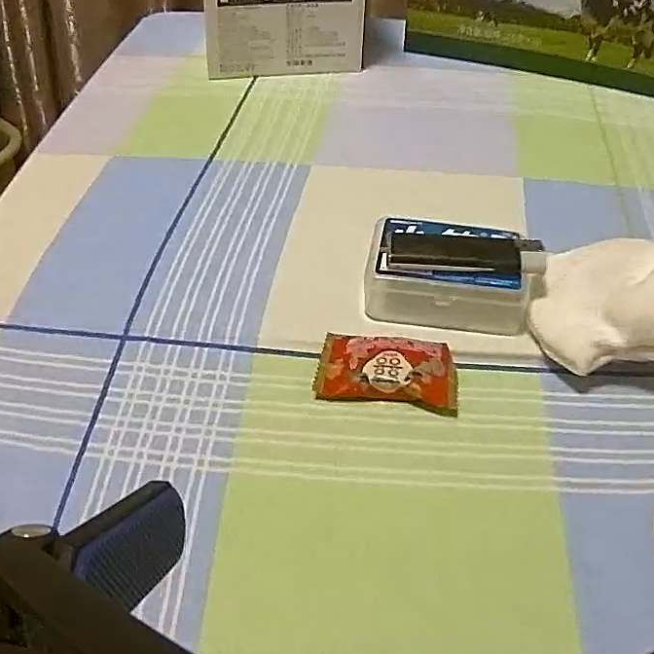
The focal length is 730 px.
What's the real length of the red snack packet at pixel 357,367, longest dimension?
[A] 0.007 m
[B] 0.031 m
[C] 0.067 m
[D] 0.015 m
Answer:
[C] 0.067 m
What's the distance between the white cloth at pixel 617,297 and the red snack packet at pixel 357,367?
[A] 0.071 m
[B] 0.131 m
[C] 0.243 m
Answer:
[B] 0.131 m
